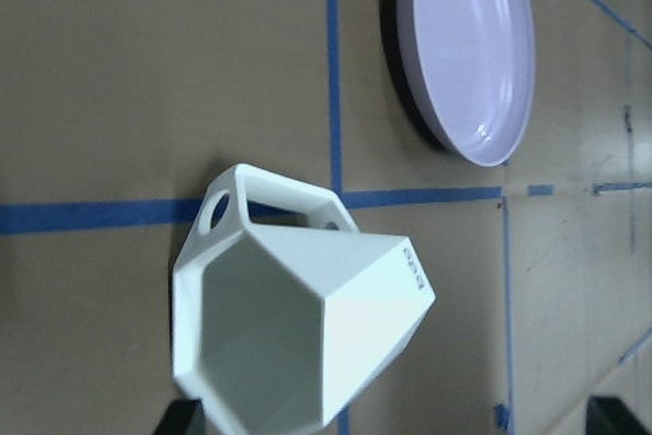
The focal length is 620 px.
Whether the plate seen at 463,4 is to the gripper's right. Format: JSON
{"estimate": true}
From the wrist camera's point of view, how high or low is the plate seen at 463,4 relative to the gripper's aim (centimeters)? Format: JSON Positive means up.
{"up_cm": 15.7}
Give the depth of the plate seen at 463,4 relative to the camera. [centimeters] Format: JSON
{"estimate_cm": 47.1}
